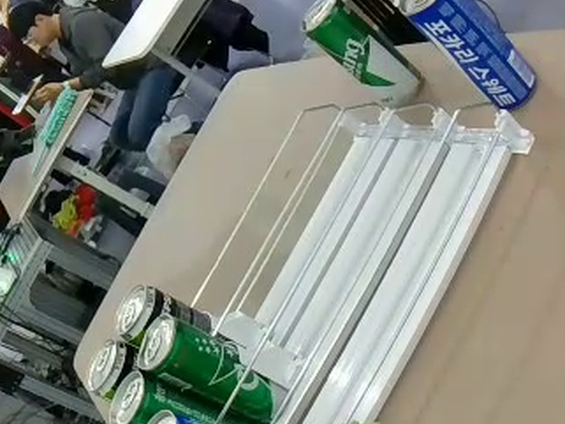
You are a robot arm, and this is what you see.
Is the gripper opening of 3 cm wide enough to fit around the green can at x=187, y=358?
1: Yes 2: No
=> 2
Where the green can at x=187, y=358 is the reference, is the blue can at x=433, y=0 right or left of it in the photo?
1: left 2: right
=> 2
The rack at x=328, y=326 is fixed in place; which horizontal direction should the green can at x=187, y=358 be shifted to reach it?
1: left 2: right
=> 2
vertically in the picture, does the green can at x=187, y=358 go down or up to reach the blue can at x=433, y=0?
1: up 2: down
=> 1
